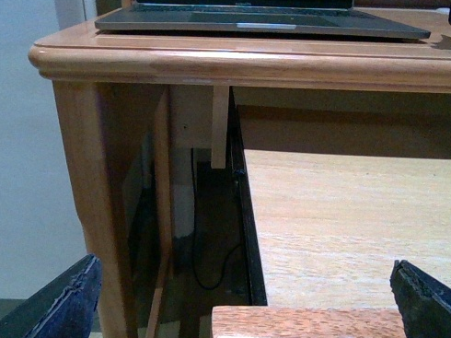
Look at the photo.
The desk leg at (106, 119) sits 25.9 cm from the gripper's fingertips.
